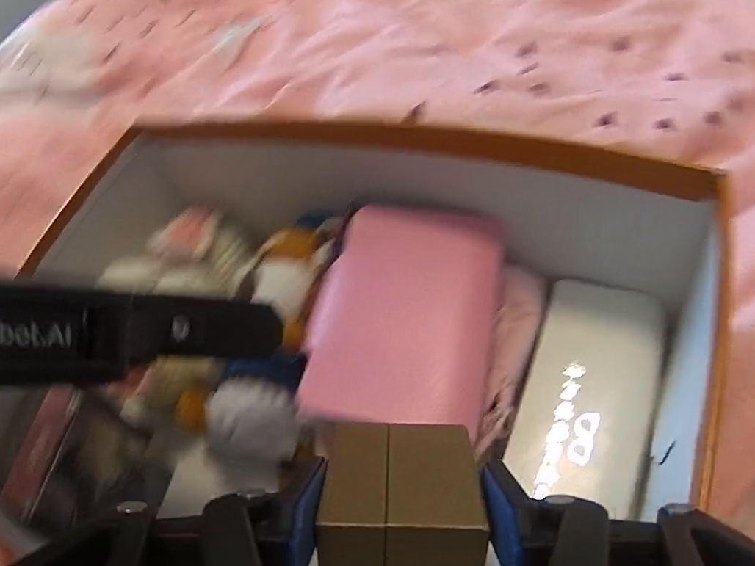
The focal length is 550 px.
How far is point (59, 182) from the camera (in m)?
0.374
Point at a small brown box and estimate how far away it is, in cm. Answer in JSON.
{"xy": [402, 515], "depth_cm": 10.9}
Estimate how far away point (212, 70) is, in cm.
44.1
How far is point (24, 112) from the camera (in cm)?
38.8
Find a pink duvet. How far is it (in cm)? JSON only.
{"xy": [753, 35], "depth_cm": 36.1}
